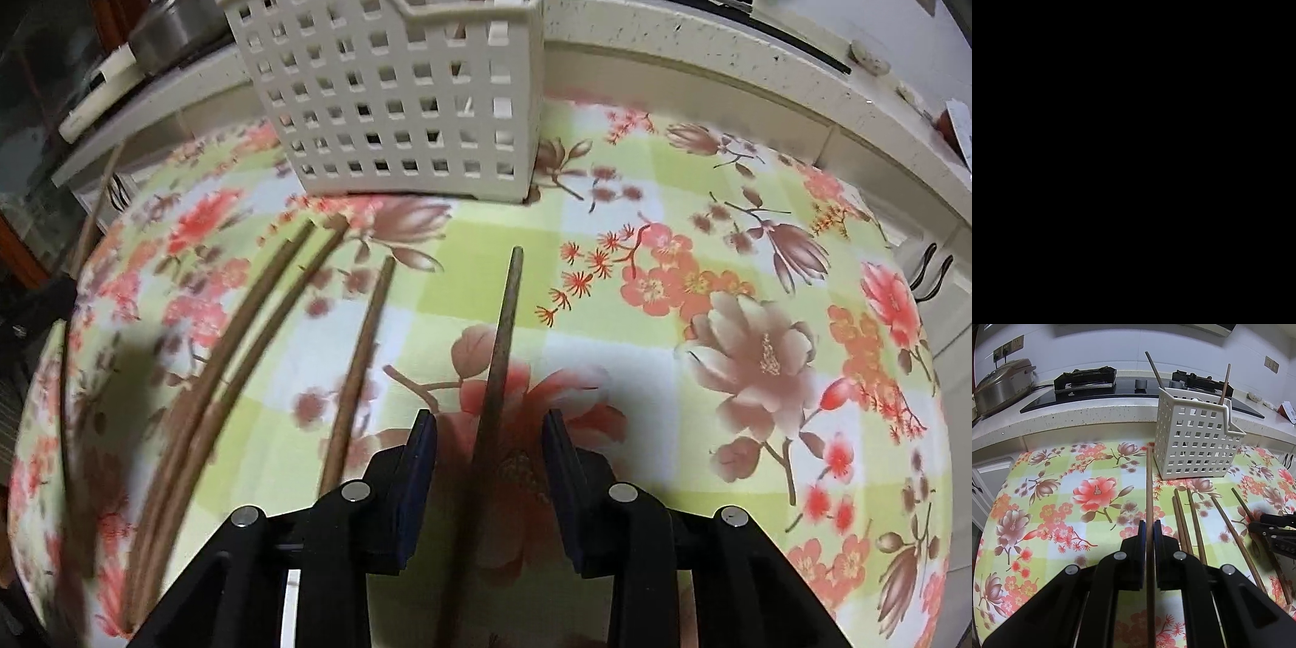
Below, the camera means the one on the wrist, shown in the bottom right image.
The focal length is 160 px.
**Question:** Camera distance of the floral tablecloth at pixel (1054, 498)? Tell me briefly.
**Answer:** The depth of the floral tablecloth at pixel (1054, 498) is 24.6 cm.

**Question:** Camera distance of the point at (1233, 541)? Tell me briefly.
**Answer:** The depth of the point at (1233, 541) is 18.8 cm.

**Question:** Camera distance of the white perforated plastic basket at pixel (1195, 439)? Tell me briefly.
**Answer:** The depth of the white perforated plastic basket at pixel (1195, 439) is 21.7 cm.

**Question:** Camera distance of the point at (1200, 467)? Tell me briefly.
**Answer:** The depth of the point at (1200, 467) is 26.0 cm.

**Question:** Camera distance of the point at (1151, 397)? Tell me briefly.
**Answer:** The depth of the point at (1151, 397) is 35.0 cm.

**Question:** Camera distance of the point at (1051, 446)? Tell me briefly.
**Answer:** The depth of the point at (1051, 446) is 35.9 cm.

